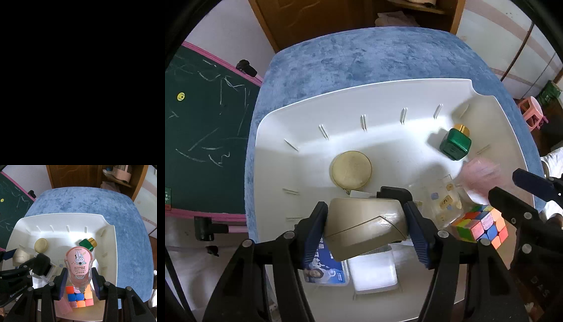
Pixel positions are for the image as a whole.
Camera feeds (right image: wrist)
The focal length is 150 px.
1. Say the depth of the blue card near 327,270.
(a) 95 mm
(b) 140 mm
b
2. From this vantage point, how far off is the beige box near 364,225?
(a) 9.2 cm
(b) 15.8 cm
a
